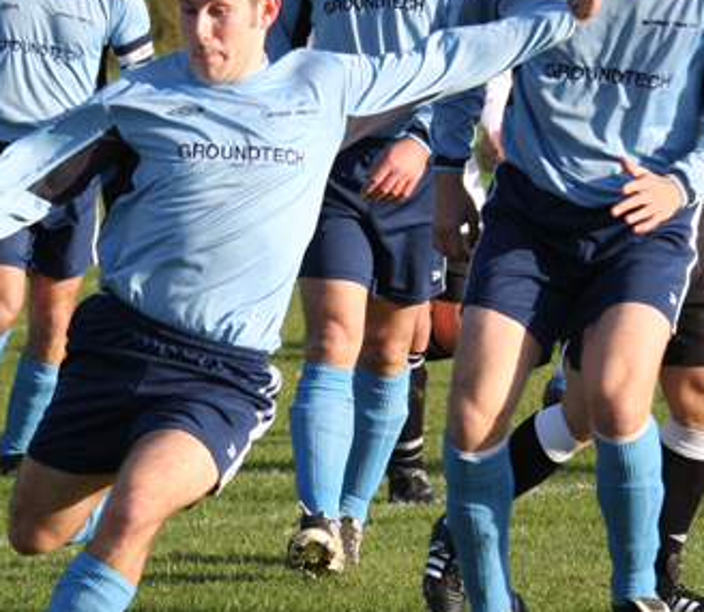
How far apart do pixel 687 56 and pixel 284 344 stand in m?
14.0

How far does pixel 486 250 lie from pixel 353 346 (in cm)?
284

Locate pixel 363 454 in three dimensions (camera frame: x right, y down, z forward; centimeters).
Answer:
(4, 53, 1397)

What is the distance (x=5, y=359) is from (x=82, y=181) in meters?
14.1

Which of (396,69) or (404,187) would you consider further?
(404,187)

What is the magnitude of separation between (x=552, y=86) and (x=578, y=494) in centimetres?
485

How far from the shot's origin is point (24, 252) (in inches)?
667

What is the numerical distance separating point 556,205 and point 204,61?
116cm

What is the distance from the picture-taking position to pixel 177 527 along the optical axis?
1450cm

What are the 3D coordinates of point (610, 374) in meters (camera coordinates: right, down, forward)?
(0.66, 0.18, 9.99)

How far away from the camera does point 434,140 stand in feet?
37.6

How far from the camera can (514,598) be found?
10.3 metres

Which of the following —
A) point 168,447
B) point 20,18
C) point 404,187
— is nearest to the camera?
point 168,447

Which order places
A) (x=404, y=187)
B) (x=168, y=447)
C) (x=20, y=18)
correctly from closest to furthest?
(x=168, y=447) < (x=404, y=187) < (x=20, y=18)

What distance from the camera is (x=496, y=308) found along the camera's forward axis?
10.2 meters

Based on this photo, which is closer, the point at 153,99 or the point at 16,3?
the point at 153,99

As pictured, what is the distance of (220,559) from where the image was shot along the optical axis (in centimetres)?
1335

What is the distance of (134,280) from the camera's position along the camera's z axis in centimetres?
982

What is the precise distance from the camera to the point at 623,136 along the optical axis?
1043 cm

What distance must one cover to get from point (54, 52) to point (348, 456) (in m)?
3.56

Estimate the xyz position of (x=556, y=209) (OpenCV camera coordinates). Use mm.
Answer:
(551, -259, 10452)

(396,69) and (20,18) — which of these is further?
(20,18)

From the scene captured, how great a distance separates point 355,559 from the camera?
13.2 metres
